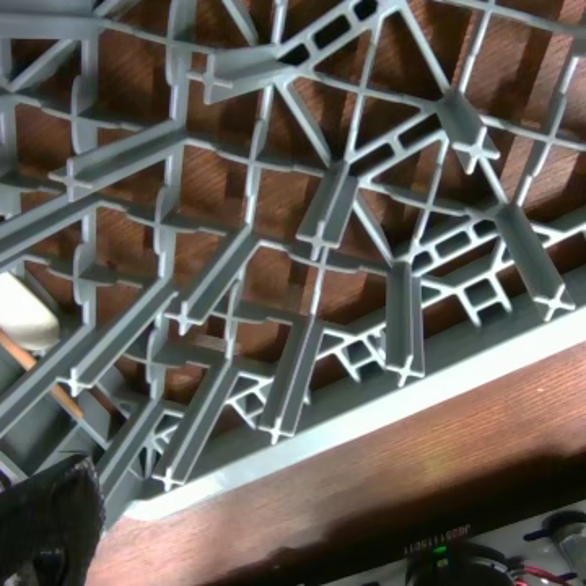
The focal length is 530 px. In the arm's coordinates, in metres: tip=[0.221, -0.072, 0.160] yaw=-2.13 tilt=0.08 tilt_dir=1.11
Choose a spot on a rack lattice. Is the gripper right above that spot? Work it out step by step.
Rack lattice: pixel (321, 212)
Spot straight below the gripper: (381, 223)
Error right in the picture ≈ -0.018 m
Error up in the picture ≈ 0.023 m
Picture right, in the arm's axes = (cos(yaw), sin(yaw)) = (cos(-2.13), sin(-2.13)) = (-0.531, -0.848)
Picture up, in the arm's axes = (-sin(yaw), cos(yaw)) = (0.848, -0.531)
Move = error right × picture right + error up × picture up = -0.018 × (-0.531, -0.848) + 0.023 × (0.848, -0.531) = (0.029, 0.003) m
Target = tip + move = (0.221, -0.072) + (0.029, 0.003) = (0.250, -0.069) m
Length of the move = √(0.029² + 0.003²) = 0.029 m
Lined up (within 0.02 m)? 0.029 ≥ 0.02, so no
